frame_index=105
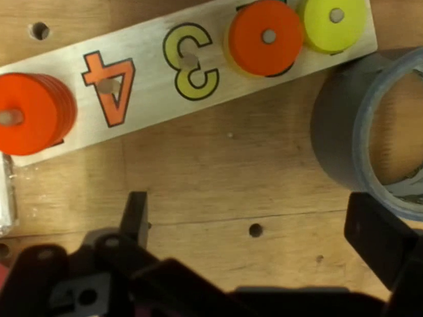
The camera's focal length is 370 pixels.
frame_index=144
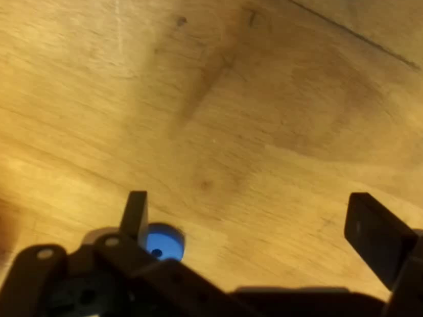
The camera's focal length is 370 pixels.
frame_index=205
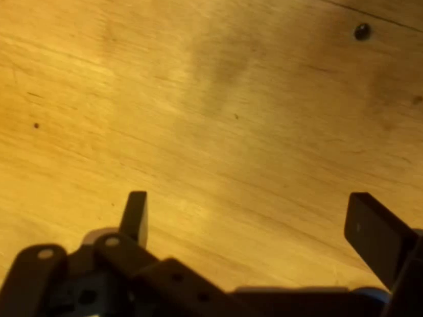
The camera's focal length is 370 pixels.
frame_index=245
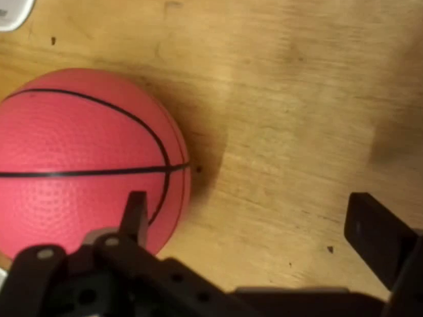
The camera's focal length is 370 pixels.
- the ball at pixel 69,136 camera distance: 172 millimetres
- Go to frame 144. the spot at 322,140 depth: 239 millimetres
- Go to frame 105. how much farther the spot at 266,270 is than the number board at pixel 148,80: 55 millimetres
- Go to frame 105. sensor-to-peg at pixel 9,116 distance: 150 millimetres
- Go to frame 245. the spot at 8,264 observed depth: 377 millimetres
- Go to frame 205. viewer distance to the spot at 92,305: 113 millimetres
